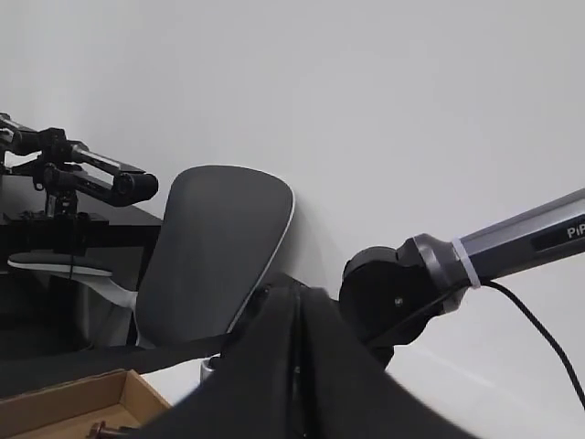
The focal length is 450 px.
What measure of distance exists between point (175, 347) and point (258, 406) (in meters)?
0.667

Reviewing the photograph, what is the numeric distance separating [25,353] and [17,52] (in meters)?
1.592

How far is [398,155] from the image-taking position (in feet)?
2.962

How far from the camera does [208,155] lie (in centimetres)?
131.6

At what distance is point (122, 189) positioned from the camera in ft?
3.738

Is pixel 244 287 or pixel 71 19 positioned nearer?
pixel 244 287

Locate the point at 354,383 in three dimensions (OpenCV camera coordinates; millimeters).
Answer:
(10, 30, 73)

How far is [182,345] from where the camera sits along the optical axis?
69.5 cm

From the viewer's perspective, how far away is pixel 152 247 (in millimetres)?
1455

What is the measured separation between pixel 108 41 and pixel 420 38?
1331mm

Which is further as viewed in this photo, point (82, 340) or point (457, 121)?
point (82, 340)

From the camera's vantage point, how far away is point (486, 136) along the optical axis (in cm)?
79.4

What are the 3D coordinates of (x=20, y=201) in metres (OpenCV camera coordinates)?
(-0.854, 0.006, 1.427)

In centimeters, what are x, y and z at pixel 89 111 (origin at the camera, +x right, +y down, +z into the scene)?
(-82.4, -35.8, 183.7)

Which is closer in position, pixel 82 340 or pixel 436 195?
pixel 436 195

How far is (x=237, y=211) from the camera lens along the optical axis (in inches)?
44.08

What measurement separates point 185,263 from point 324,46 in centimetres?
63.9

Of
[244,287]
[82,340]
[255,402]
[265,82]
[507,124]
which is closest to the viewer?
[255,402]

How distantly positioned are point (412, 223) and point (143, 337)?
33.36 inches

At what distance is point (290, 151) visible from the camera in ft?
3.603

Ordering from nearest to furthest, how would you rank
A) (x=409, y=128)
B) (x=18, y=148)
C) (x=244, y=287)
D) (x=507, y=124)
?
(x=507, y=124) < (x=409, y=128) < (x=244, y=287) < (x=18, y=148)

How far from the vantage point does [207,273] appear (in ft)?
3.634

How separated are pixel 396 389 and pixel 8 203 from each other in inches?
61.56
